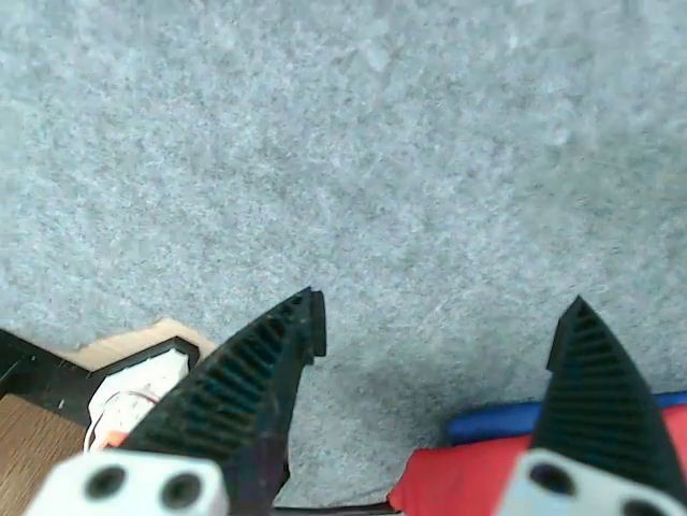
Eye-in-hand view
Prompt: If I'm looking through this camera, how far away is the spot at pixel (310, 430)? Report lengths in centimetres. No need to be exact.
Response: 28 cm

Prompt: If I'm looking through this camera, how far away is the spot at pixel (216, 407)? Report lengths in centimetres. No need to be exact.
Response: 9 cm

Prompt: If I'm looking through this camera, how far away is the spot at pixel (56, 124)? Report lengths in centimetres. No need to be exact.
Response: 21 cm

